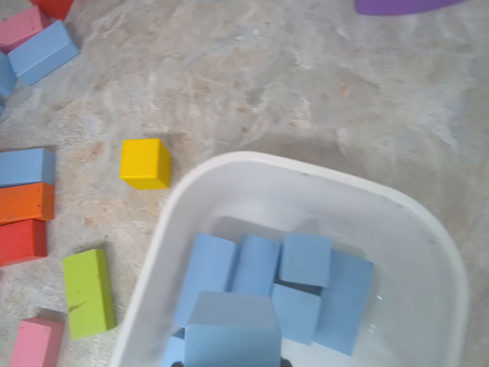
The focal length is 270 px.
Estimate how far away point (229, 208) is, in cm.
22.0
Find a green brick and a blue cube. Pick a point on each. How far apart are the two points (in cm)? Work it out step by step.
Green brick: at (87, 275), depth ≈ 22.2 cm
Blue cube: at (233, 331), depth ≈ 8.3 cm
Offset across the image ≈ 11.7 cm
Depth offset = 22.2 − 8.3 = 13.9 cm
Straight-line distance = √(offset across the image² + depth offset²) = √(11.7² + 13.9²) = 18.2 cm
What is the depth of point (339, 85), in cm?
23.5
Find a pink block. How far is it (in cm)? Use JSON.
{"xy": [38, 341], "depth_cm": 21.7}
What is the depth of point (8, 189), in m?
0.245
